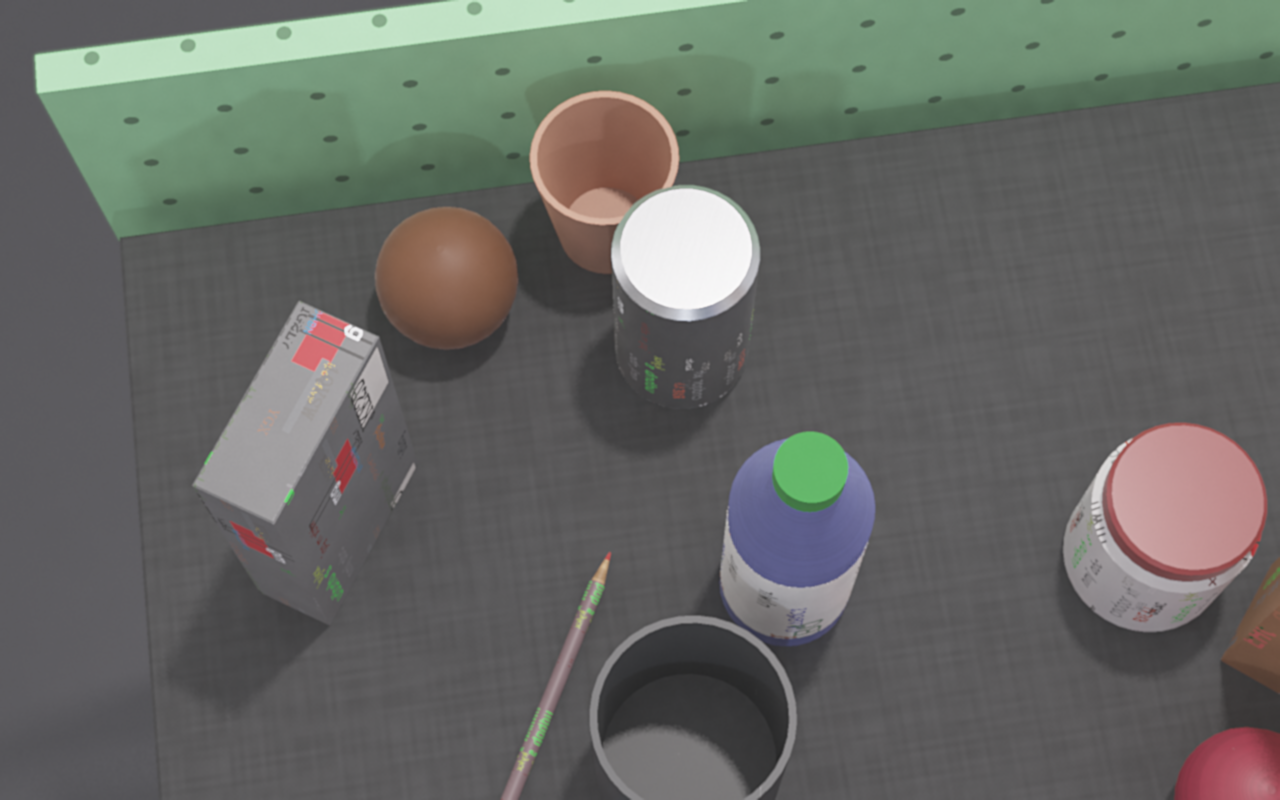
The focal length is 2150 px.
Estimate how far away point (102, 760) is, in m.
1.915
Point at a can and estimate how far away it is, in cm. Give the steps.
Position in the image: (683, 295)
Endpoints: (613, 297), (754, 297)
Size in pixels = 754 − 613 = 141 px
Real size ≈ 6.3 cm
Depth = focal length × real size ÷ size in pixels = 2150 × 6.3 ÷ 141 = 96.1 cm
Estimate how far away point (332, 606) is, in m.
1.011
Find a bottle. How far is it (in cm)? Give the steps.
Position in the image: (794, 538)
Endpoints: (727, 516), (861, 560)
Size in pixels = √((861 − 727)² + (560 − 516)²) = 141 px
Real size ≈ 5.9 cm
Depth = focal length × real size ÷ size in pixels = 2150 × 5.9 ÷ 141 = 90.0 cm
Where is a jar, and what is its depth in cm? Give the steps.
Position in the image: (1165, 527)
Endpoints: (1102, 467), (1226, 585)
Size in pixels = √((1226 − 1102)² + (585 − 467)²) = 171 px
Real size ≈ 7.5 cm
Depth = focal length × real size ÷ size in pixels = 2150 × 7.5 ÷ 171 = 94.3 cm
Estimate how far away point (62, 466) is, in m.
2.010
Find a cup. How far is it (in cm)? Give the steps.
Position in the image: (600, 168)
Endpoints: (555, 228), (643, 101)
Size in pixels = √((643 − 555)² + (228 − 101)²) = 155 px
Real size ≈ 7.4 cm
Depth = focal length × real size ÷ size in pixels = 2150 × 7.4 ÷ 155 = 102.6 cm
